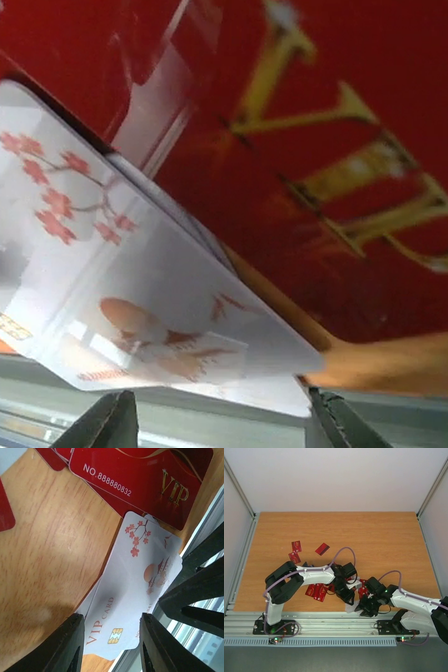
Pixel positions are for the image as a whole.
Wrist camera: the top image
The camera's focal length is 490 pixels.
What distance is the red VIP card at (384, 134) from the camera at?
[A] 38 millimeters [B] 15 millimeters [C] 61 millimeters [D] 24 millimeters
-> A
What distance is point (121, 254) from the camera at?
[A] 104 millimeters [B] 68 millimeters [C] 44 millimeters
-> B
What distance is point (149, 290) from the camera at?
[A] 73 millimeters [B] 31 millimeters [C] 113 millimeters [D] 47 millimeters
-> A
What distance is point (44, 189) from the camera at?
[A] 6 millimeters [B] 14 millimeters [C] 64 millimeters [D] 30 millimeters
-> C
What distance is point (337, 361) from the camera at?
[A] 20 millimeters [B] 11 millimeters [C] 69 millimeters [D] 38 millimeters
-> C
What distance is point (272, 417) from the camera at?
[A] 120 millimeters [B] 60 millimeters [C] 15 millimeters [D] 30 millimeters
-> A
